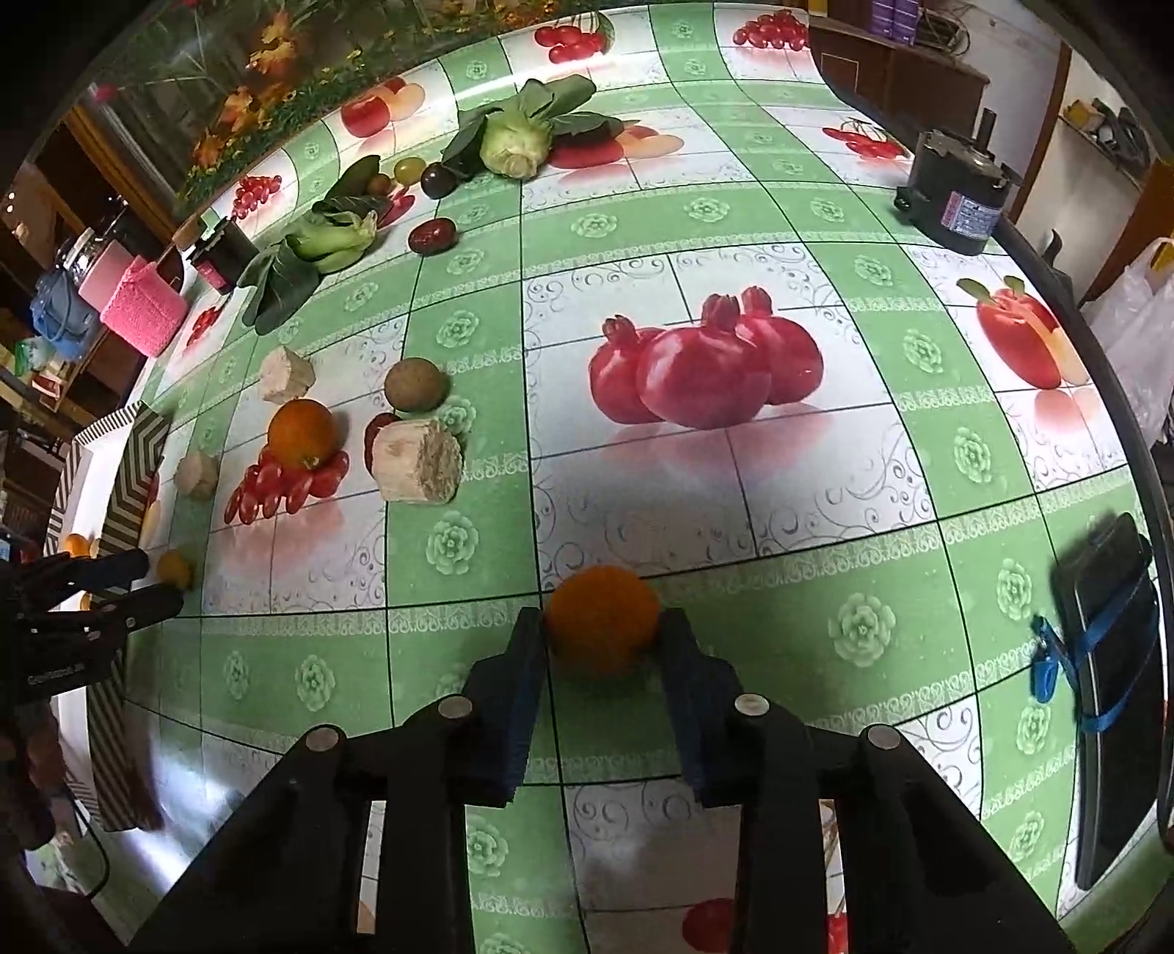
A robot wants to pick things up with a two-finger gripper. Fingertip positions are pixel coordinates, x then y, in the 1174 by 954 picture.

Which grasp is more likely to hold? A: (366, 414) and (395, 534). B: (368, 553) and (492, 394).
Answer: B

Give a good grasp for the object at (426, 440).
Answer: [[382, 533], [476, 413]]

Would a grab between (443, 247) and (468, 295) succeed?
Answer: No

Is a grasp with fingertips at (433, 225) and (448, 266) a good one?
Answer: Yes

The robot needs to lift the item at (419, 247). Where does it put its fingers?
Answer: [[394, 258], [484, 235]]

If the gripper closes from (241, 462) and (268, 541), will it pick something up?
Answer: No

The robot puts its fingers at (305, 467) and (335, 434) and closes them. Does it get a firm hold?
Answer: No

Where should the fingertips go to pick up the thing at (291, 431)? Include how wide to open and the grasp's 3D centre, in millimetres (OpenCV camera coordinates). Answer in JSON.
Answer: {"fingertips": [[293, 495], [341, 399]], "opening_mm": 48, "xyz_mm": [-122, -26, 168]}

